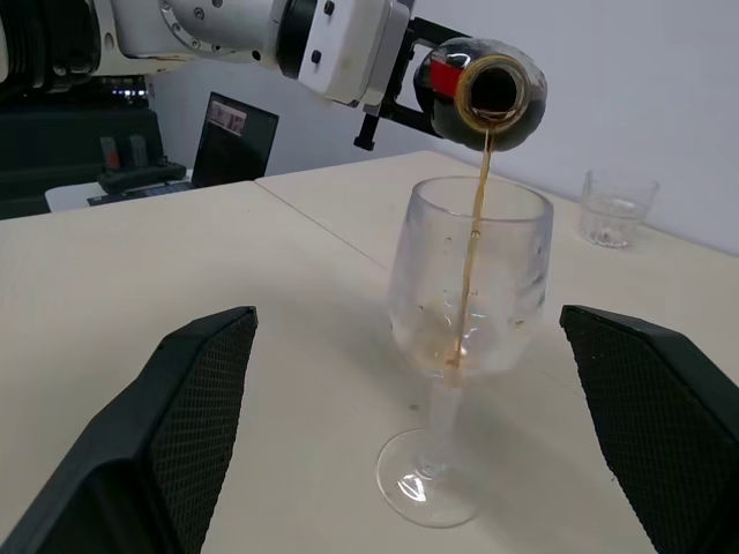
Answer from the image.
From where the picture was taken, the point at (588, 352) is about nine centimetres away.
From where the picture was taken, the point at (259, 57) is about twenty-five centimetres away.
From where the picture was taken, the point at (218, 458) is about eight centimetres away.
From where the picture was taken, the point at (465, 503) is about twenty-seven centimetres away.
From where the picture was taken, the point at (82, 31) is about twenty-two centimetres away.
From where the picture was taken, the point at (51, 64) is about twenty-two centimetres away.
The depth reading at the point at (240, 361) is nine centimetres.
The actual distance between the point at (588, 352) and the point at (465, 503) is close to twenty-one centimetres.
